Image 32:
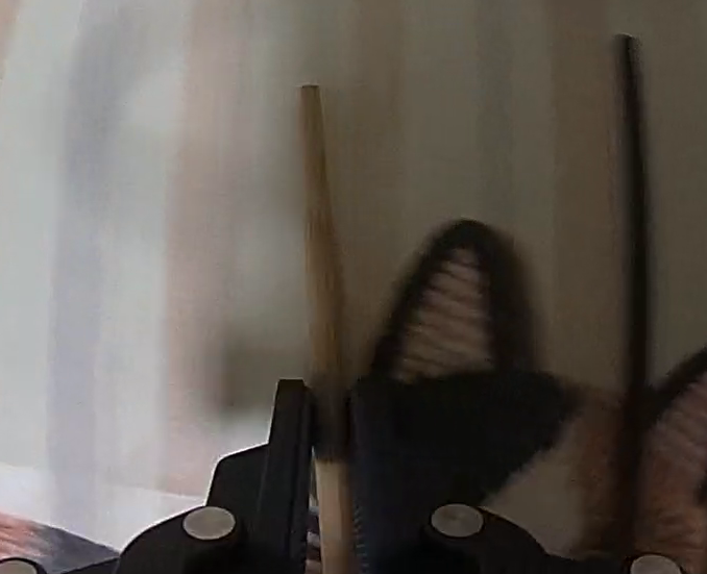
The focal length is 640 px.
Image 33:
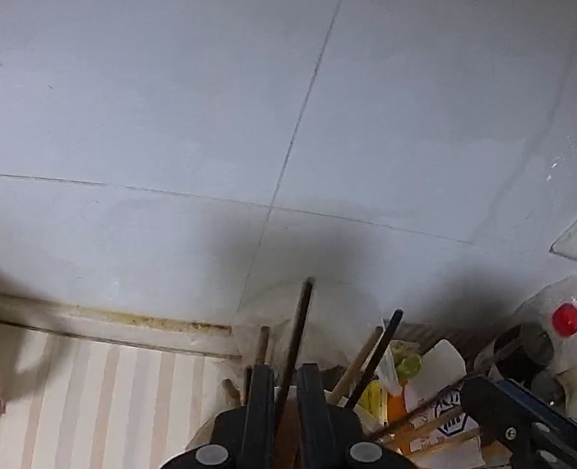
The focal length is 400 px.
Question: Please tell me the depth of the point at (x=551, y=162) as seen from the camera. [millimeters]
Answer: 242 millimetres.

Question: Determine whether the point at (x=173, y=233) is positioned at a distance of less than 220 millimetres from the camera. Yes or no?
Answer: No.

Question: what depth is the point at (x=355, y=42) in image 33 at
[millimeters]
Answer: 188 millimetres.

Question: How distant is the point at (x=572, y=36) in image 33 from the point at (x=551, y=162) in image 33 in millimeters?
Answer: 102 millimetres.

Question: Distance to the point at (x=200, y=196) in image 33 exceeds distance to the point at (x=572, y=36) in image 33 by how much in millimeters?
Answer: 104 millimetres.

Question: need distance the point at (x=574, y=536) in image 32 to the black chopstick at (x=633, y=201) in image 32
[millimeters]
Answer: 72 millimetres.

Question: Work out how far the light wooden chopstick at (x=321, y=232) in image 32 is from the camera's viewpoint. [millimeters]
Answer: 128 millimetres.

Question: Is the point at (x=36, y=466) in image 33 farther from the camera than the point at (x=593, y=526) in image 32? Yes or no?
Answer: Yes.

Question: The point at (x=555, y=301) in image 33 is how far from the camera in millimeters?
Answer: 344 millimetres.

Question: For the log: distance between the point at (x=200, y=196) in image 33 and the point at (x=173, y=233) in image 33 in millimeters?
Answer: 46 millimetres.

